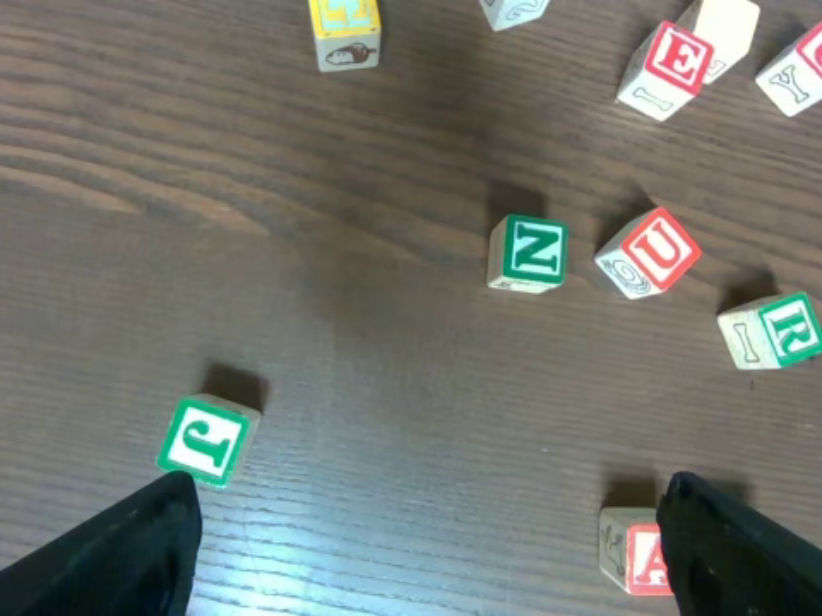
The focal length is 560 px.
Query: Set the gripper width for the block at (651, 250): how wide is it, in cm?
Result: 3.9 centimetres
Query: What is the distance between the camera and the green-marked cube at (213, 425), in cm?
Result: 22.5 centimetres
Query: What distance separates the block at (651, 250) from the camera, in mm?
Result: 257 millimetres
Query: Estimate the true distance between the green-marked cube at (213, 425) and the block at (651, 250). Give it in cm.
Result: 20.7 centimetres
